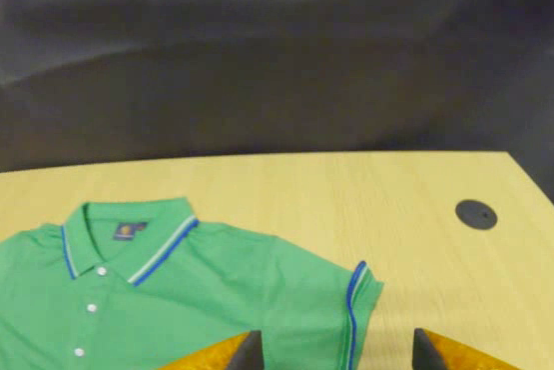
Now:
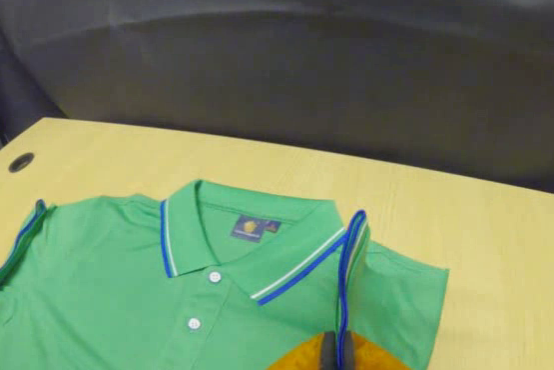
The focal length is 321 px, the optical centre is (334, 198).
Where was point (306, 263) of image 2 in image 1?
[165, 248]
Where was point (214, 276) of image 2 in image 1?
[101, 271]
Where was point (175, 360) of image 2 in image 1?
[83, 337]
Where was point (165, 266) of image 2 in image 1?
[69, 272]
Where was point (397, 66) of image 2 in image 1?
[218, 74]
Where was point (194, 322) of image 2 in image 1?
[91, 307]
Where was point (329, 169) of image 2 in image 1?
[187, 172]
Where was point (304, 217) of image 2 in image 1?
[161, 214]
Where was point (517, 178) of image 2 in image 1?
[360, 146]
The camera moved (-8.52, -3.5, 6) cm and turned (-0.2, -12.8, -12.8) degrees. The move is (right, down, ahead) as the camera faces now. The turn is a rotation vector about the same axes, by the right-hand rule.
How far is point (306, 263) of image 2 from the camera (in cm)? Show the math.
Same point in image 1: (165, 248)
Lens distortion: too large to triangulate
Depth ≈ 25.4 cm
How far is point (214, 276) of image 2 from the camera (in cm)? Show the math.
Same point in image 1: (101, 271)
Lens distortion: too large to triangulate
Depth ≈ 23.3 cm
